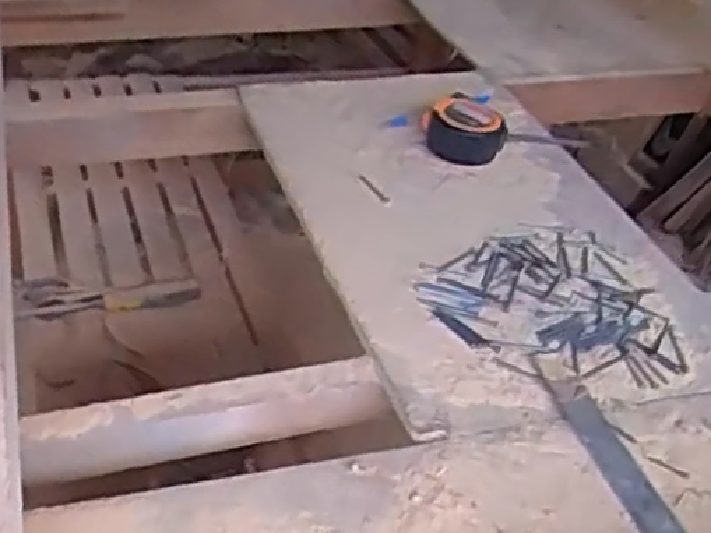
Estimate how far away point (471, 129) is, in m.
0.857
